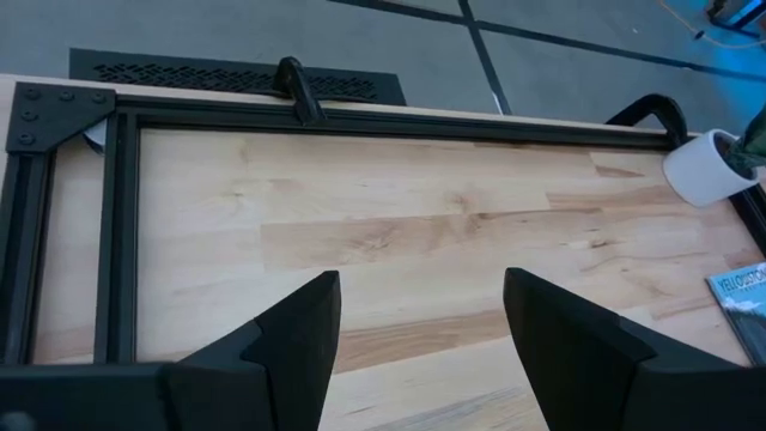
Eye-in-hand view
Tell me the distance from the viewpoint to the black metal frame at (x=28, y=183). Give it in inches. Roughly 10.7 inches from the viewpoint.
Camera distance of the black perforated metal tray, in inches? Around 24.4 inches.
